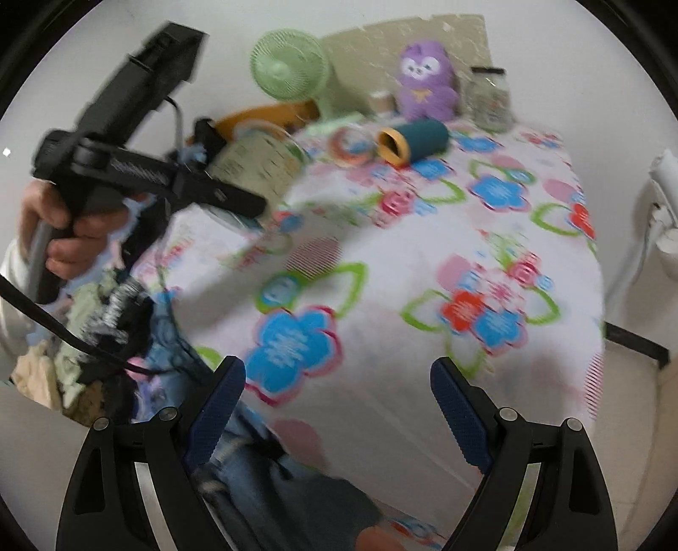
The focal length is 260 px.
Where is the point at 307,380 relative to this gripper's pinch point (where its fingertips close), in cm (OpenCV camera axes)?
(-2.3, 3.0, 5.1)

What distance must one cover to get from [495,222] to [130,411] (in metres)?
0.989

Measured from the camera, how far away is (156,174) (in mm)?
98

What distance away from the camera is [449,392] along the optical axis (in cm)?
9.1

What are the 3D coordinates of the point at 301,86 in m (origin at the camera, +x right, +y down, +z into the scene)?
(-0.087, -0.487, 0.482)

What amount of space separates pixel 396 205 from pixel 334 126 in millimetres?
461

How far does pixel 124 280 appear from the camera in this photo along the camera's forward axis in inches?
39.03

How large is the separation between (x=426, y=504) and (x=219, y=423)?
12.2cm

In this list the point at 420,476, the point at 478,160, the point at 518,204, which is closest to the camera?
the point at 420,476

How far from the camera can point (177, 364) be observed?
22.58 inches

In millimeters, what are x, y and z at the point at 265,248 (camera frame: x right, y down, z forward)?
(-88, -50, 310)

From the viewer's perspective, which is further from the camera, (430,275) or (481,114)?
(481,114)

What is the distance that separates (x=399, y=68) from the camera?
442mm

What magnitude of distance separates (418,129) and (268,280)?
308 mm

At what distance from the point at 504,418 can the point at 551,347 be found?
120 millimetres

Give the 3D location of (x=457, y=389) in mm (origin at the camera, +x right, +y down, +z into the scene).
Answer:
(45, 37, 85)

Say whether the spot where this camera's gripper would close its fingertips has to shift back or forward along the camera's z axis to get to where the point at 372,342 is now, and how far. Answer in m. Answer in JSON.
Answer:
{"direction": "forward", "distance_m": 0.057}

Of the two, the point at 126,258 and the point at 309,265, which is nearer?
the point at 309,265

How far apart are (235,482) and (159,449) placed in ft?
0.950

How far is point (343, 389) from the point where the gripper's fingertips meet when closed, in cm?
5.0

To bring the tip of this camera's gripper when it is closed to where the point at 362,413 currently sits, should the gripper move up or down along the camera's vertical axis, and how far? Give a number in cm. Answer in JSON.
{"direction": "down", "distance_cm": 4.3}

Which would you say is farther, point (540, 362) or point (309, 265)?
point (309, 265)

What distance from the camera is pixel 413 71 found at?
0.419 meters

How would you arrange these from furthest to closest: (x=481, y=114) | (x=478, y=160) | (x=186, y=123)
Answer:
(x=186, y=123) > (x=481, y=114) > (x=478, y=160)

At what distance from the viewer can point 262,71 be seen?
46.2cm

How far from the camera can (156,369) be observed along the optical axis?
2.174 ft

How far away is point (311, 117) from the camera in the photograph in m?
0.721
